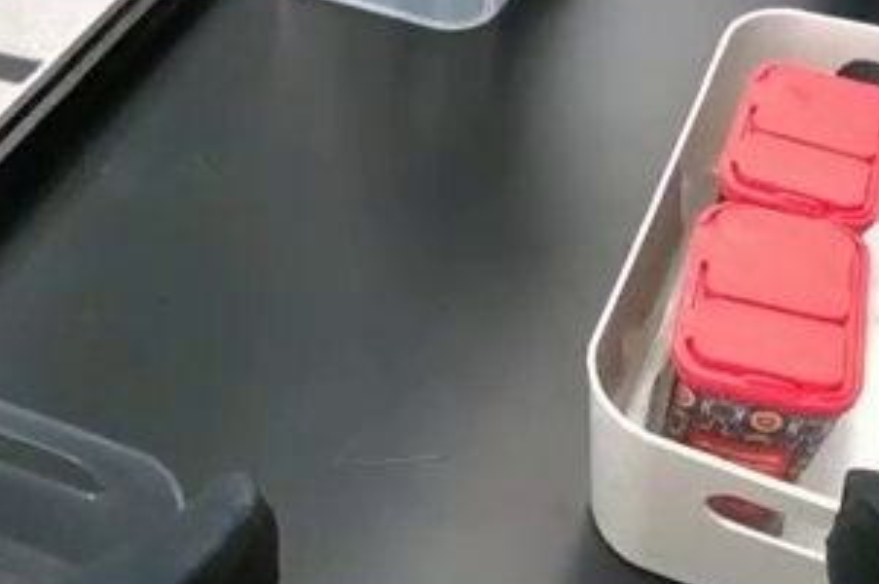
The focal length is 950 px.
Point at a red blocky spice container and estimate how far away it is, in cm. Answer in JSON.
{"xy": [778, 267], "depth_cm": 25.7}
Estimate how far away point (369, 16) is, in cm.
48.1
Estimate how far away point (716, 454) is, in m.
0.26
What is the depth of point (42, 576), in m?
0.30
